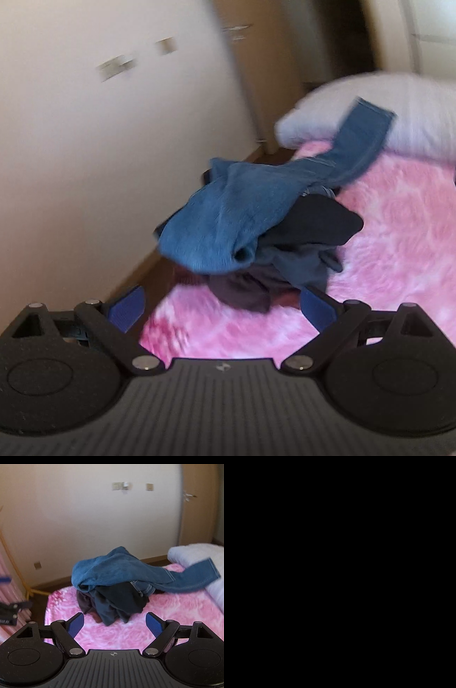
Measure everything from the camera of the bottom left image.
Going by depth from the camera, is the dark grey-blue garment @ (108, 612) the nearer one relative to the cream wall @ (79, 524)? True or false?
True
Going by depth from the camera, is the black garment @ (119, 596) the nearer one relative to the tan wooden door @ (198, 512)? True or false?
True
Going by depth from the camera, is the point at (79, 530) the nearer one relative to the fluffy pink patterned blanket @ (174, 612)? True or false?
False
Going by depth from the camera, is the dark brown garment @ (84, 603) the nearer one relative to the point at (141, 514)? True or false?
True
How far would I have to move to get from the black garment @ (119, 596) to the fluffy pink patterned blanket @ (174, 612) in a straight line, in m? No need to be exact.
~0.26 m
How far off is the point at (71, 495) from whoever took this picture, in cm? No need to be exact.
That's 100 cm.
